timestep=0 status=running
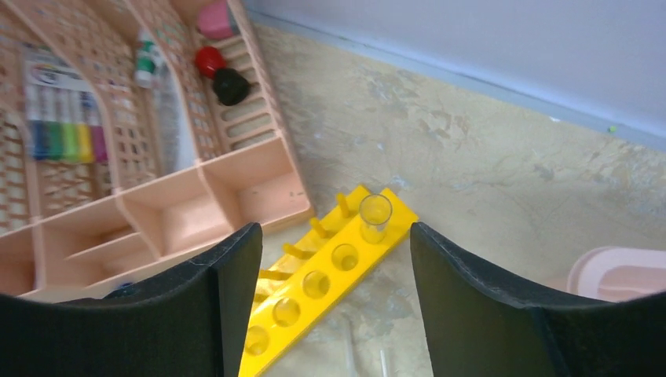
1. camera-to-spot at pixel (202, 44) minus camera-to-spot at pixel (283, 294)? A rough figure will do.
0.18 m.
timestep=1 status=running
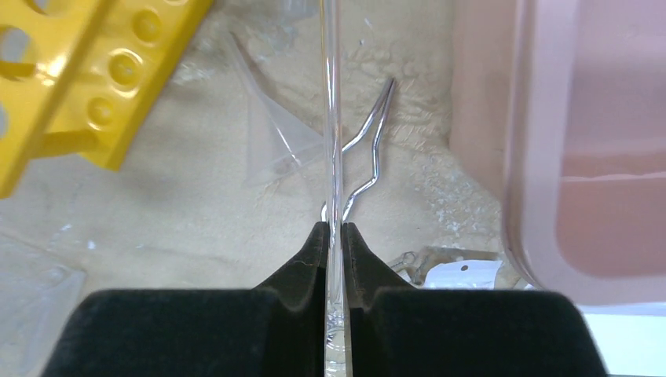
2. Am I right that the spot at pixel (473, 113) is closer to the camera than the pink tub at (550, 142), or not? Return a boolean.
False
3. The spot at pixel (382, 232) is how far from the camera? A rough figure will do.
0.26 m.
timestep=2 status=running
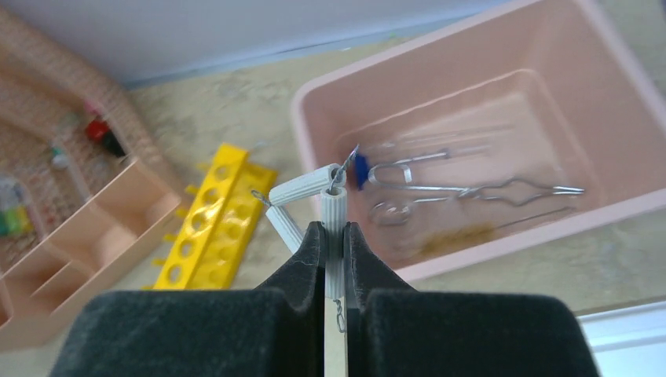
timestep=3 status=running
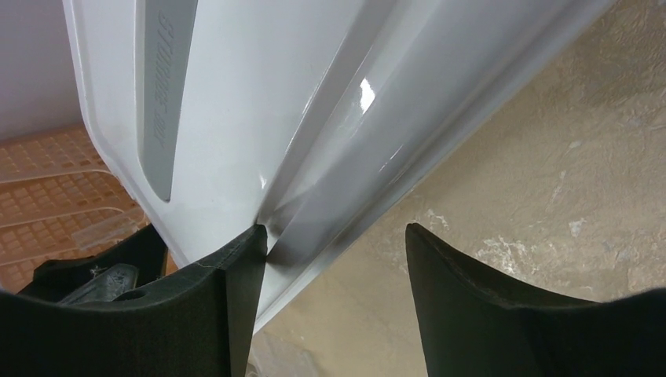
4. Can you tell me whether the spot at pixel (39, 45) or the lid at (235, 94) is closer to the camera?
The lid at (235, 94).
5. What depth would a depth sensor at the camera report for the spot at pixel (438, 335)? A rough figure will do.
0.10 m.
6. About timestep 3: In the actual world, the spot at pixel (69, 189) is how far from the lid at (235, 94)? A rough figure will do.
0.63 m.
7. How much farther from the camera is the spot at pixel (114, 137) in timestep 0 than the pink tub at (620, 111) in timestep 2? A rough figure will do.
0.05 m.
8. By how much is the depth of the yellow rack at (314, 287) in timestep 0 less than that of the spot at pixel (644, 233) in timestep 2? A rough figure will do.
0.09 m.
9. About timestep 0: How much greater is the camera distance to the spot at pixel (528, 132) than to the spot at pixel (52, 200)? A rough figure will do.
0.05 m.
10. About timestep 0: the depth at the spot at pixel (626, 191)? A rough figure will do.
0.36 m.
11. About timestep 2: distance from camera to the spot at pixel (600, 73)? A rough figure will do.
0.30 m.
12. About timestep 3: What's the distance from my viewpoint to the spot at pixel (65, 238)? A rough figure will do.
0.59 m.
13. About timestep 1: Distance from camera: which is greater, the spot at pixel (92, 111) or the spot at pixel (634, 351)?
The spot at pixel (634, 351).
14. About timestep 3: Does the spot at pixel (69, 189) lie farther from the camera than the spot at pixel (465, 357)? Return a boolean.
True
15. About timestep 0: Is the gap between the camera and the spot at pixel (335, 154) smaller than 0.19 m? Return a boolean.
False
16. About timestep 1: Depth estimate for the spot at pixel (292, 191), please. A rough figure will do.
0.25 m.
